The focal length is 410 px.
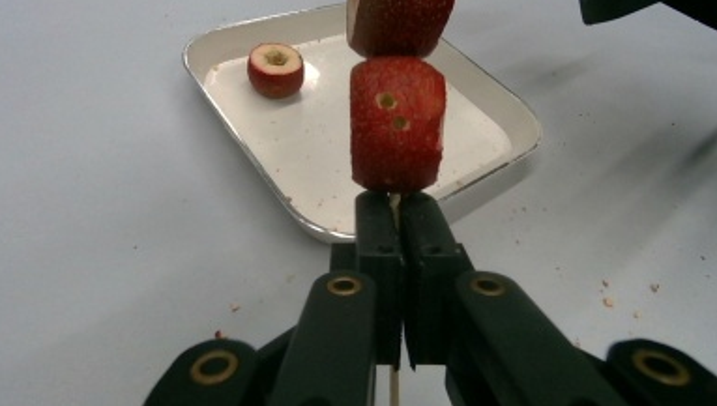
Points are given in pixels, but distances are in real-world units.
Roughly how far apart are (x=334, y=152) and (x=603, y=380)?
0.526 ft

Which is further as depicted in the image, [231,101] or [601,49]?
[601,49]

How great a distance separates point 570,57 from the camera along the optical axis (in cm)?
31.1

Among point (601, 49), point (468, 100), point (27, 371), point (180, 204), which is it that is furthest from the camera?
point (601, 49)

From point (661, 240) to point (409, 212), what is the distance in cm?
18.5

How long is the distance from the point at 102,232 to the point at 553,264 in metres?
0.189

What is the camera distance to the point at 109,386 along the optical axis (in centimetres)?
12.3

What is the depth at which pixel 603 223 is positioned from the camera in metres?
0.207

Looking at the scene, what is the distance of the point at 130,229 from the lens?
156mm

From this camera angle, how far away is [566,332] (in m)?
0.165

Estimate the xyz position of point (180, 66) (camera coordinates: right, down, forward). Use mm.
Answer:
(-98, -75, 220)

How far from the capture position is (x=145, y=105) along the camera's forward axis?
197 millimetres

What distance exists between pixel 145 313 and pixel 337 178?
95 millimetres

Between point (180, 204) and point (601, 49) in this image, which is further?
point (601, 49)

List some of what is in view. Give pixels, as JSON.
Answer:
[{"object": "thin wooden skewer", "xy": [394, 397]}]

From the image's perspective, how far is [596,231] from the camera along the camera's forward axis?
0.666 ft

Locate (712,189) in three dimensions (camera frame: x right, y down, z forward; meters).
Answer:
(0.208, -0.008, 0.241)

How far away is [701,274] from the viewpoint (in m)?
0.198
